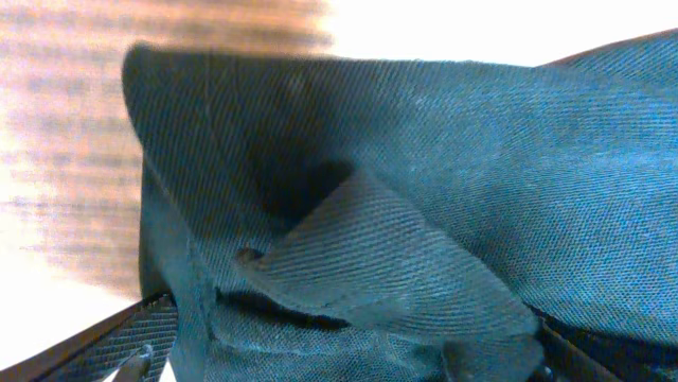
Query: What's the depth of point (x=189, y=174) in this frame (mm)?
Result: 74 mm
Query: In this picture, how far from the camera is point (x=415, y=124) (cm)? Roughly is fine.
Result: 7 cm
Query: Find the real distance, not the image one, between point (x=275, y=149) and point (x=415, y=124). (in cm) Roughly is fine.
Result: 3 cm
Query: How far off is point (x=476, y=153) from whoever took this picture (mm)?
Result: 77 mm
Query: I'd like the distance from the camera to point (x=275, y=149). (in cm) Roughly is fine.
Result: 7 cm
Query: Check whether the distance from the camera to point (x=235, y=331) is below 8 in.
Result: yes
